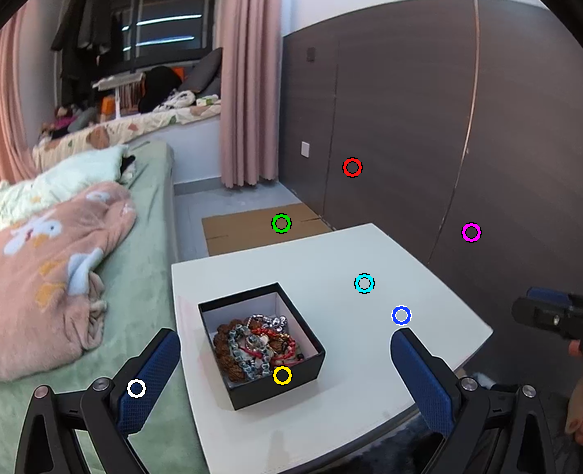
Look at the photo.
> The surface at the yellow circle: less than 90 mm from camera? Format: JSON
{"result": false}
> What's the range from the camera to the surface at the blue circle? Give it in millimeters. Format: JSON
{"result_mm": 344}
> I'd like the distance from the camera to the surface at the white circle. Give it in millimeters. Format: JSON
{"result_mm": 60}
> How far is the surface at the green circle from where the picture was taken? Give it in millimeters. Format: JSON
{"result_mm": 1448}
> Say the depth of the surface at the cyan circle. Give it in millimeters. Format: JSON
{"result_mm": 403}
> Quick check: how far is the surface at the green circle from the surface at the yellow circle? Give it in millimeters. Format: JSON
{"result_mm": 1252}
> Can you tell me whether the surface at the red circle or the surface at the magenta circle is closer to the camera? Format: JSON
{"result": "surface at the magenta circle"}
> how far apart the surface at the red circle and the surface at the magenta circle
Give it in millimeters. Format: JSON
{"result_mm": 650}
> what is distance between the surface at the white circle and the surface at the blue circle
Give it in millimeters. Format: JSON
{"result_mm": 365}
